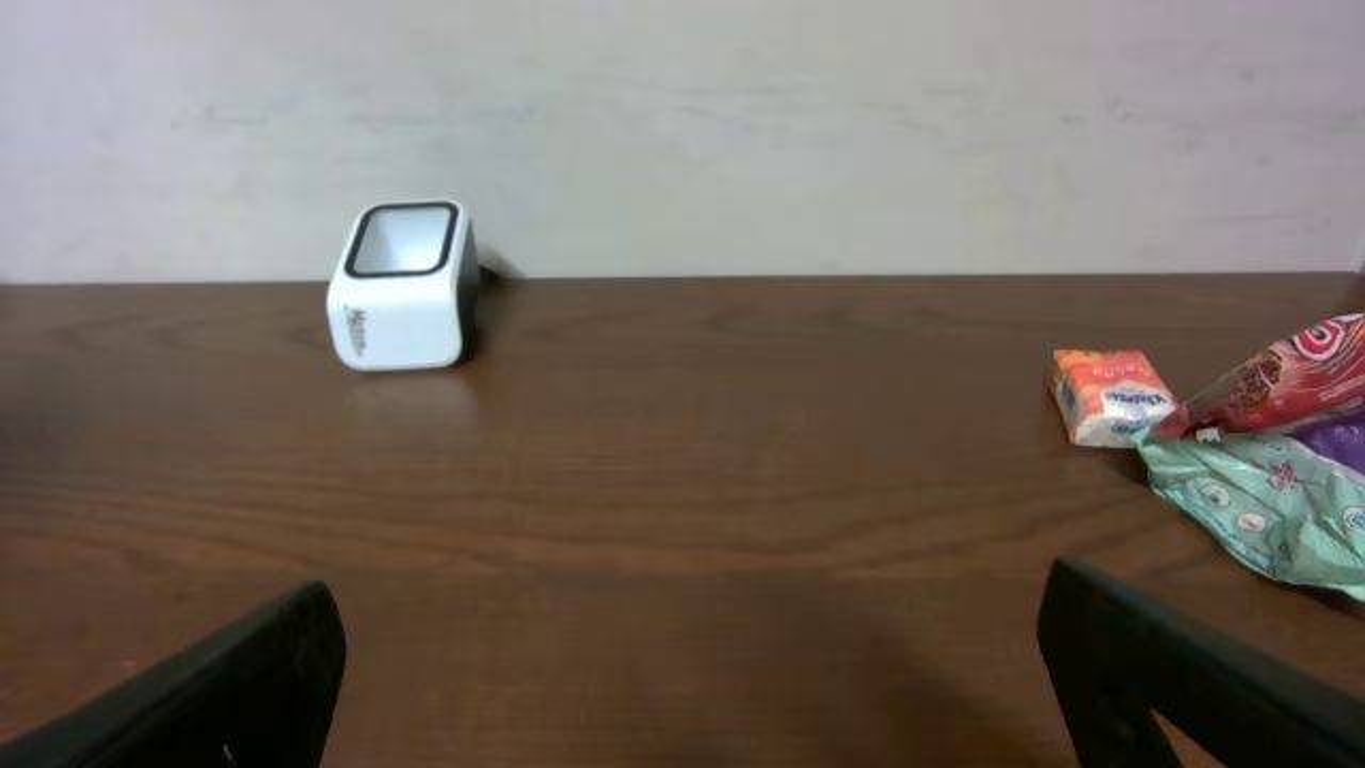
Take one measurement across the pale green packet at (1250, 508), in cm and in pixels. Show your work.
Physical size ≈ 6.1 cm
Endpoints: (1239, 560), (1268, 433)
Size in the image = √((1268 - 1239)² + (560 - 433)²) = 130 px
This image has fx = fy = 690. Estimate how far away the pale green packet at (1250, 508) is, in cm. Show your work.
Distance from the camera = focal length · physical size / size in the image = 690 · 6.1 / 130 = 32.4 cm
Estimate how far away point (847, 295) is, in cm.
57.9
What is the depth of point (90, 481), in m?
0.394
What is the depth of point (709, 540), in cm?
34.1
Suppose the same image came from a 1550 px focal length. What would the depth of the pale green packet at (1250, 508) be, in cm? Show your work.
Distance from the camera = focal length · physical size / size in the image = 1550 · 6.1 / 130 = 72.7 cm
